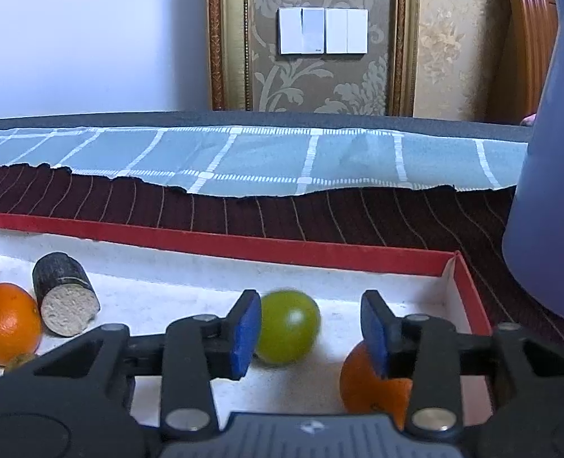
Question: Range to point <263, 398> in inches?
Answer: 6.8 inches

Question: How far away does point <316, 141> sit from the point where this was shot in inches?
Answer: 17.1 inches

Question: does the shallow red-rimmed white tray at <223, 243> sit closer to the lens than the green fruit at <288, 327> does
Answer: No

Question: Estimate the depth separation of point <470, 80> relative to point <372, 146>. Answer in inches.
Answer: 17.9 inches

